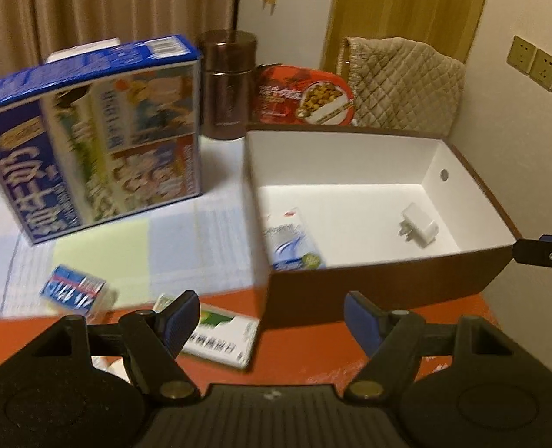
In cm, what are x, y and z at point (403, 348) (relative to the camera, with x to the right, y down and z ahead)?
(3.4, 3.3, 7.7)

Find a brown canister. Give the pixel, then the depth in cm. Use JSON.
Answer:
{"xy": [229, 85], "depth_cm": 52.3}

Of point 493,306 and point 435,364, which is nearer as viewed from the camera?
point 435,364

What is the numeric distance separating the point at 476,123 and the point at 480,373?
1.01m

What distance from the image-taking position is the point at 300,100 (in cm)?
60.5

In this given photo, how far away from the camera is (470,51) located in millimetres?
756

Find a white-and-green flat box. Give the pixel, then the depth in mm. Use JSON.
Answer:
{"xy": [220, 337], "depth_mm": 313}

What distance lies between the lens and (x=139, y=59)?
30.1 centimetres

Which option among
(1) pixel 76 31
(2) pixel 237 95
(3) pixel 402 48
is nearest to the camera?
(2) pixel 237 95

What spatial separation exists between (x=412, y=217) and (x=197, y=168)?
31.9 cm

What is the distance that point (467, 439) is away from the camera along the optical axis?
1.61 inches

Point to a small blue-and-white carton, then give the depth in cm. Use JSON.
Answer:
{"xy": [294, 246], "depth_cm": 38.7}

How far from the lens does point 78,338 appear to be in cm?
7.3

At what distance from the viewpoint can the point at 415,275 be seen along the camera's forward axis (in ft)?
1.03

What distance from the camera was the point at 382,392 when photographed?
0.196 ft

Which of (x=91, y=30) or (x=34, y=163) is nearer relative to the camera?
(x=34, y=163)

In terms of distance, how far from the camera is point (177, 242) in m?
0.42

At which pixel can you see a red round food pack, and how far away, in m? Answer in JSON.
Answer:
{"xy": [303, 93], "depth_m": 0.597}

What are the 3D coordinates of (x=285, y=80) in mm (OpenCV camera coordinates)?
(19, -279, 587)

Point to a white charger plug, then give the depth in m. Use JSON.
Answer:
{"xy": [420, 226], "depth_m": 0.440}

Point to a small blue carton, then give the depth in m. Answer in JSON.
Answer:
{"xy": [72, 291], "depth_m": 0.313}

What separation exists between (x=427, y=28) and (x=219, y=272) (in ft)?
2.57

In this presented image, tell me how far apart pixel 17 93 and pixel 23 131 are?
4.5cm
